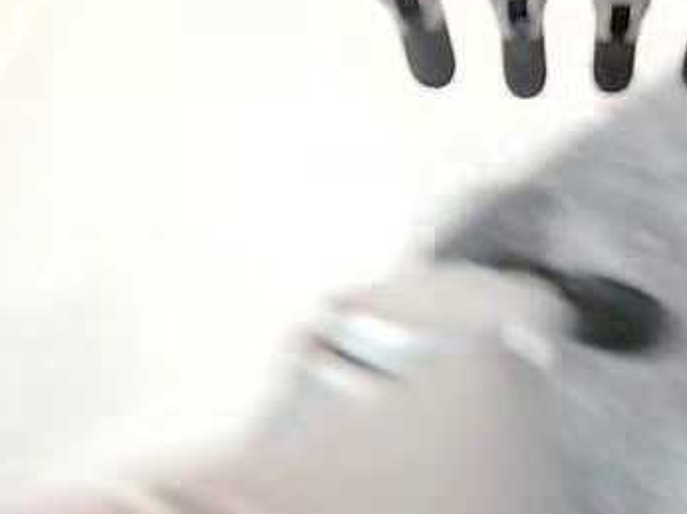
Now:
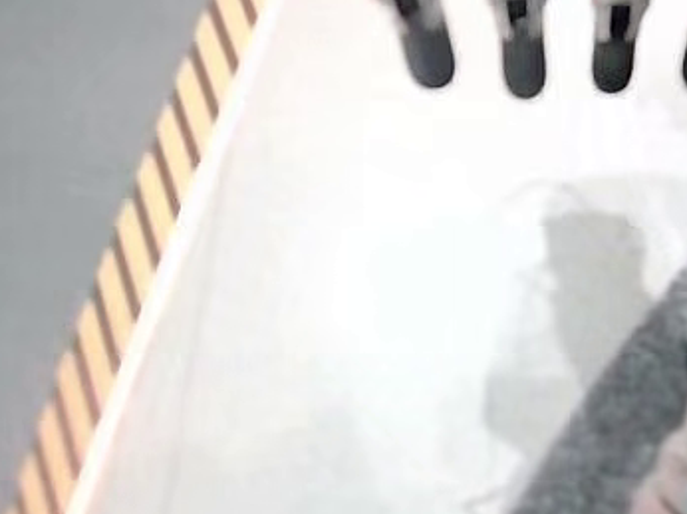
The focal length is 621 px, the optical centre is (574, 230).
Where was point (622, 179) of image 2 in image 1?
[488, 107]
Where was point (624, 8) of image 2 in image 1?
on the gripper
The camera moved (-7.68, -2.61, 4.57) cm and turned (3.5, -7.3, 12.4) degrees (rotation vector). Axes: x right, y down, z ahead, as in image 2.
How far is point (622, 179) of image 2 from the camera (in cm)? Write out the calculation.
Same point in image 1: (488, 107)
Lens distortion: small
With the camera's turn undone = (488, 107) rotated by (-3.5, 7.3, -12.4) degrees = (548, 159)
Disparity in x = 548 - 622 = -74 px
Pixels from centre = 548 - 574 = -26 px
Depth = (focal length * move right - pixels from centre * move ahead) / disparity = (621 * (-7.68) - (-26) * 4.57) / (-74) = (-4769.28 - (-118.82)) / (-74) = -4650.46 / (-74) = 62.8 cm
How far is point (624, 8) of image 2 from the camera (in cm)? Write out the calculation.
Same point in image 1: it moves with the camera, so can't triangulate
Depth ~ 15.7 cm
